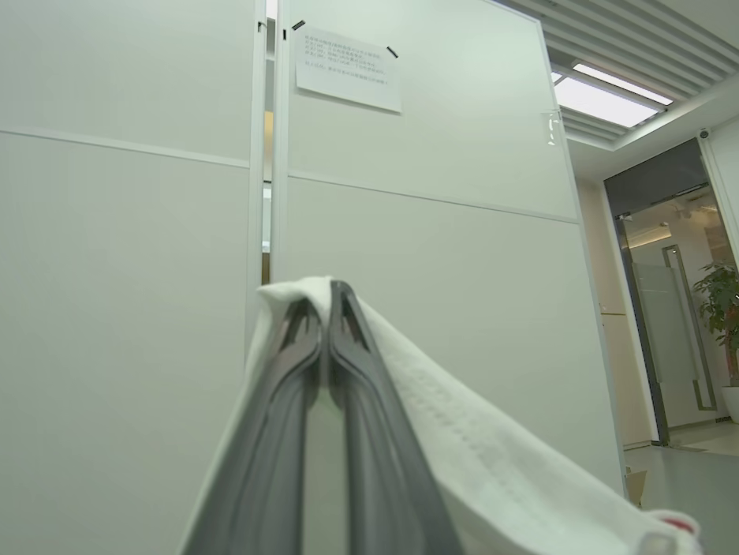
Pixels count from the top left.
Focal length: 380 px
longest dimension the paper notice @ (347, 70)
0.31 metres
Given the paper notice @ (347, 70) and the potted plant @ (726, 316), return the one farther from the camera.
the potted plant
